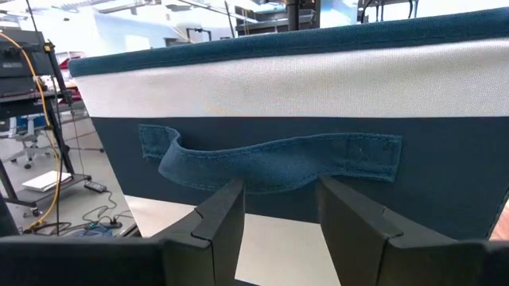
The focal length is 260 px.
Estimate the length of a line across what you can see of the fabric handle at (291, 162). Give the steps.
Actual span: about 13.4 cm
Edges: (146, 157), (397, 167)
Span in pixels = sqrt((397 - 146)^2 + (167 - 157)^2) = 251 px
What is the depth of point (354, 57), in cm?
9.9
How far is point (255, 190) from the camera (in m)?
0.122
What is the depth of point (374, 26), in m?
0.095
